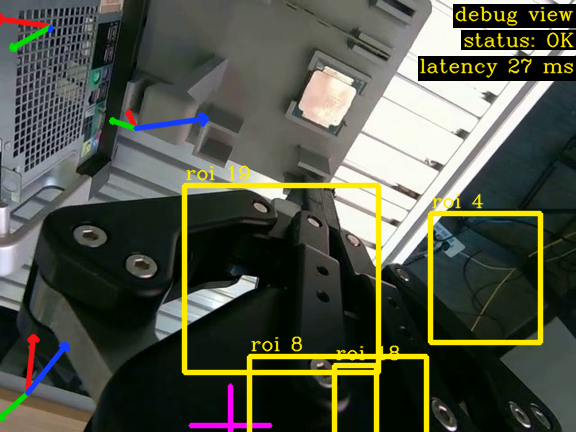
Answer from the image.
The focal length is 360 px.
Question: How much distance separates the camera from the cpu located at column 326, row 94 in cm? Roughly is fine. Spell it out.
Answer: thirty-two centimetres

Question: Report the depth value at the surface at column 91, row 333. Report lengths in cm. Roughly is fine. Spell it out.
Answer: seven centimetres

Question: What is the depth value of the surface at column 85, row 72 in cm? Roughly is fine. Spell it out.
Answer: twenty-eight centimetres

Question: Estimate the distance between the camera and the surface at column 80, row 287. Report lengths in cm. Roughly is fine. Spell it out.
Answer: seven centimetres

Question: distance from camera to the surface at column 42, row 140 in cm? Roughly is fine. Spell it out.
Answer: twenty-six centimetres

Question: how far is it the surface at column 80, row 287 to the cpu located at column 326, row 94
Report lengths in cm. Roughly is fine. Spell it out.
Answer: twenty-nine centimetres

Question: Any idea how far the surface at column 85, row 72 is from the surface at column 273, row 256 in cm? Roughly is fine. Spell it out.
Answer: twenty-six centimetres

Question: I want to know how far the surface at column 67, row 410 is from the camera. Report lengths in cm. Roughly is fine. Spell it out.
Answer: one hundred one centimetres

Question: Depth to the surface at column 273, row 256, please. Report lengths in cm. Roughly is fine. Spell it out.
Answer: eleven centimetres

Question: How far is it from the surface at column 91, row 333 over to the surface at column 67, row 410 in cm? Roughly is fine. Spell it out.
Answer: one hundred twenty-four centimetres

